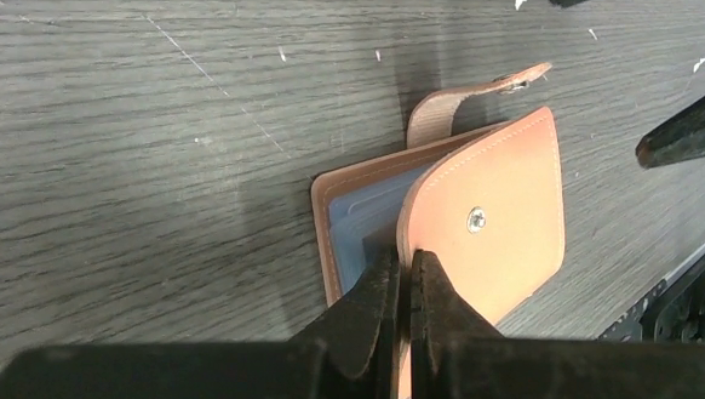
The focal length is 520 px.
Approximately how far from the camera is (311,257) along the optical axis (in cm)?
16.0

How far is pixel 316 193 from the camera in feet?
0.511

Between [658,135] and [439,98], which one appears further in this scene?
[439,98]

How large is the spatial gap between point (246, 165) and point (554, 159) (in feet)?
0.378

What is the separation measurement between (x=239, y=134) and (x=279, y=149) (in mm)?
13

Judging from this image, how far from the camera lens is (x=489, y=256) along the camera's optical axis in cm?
17.4

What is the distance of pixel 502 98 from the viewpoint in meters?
0.209

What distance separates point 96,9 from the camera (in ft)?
0.382

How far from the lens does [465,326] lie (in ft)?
0.290

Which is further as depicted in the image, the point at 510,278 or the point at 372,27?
the point at 510,278

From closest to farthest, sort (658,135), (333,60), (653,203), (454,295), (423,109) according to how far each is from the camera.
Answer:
1. (454,295)
2. (658,135)
3. (333,60)
4. (423,109)
5. (653,203)

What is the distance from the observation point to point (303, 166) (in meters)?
0.154

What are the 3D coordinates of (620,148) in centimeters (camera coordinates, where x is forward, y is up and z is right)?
(28.7, 3.0, 15.5)

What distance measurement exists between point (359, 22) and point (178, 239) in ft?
0.267

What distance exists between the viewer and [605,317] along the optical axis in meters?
0.303

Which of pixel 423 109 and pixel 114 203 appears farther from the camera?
pixel 423 109

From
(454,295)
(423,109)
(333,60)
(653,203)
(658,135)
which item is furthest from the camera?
(653,203)

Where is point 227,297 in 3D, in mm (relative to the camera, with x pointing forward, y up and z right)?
(144, -26, -33)

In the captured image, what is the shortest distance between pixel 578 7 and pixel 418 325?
0.685ft

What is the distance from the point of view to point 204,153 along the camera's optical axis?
13.5 centimetres

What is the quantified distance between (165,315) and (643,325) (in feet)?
1.093

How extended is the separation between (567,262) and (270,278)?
176 millimetres

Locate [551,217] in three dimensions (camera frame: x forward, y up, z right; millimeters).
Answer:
(197, -7, 78)
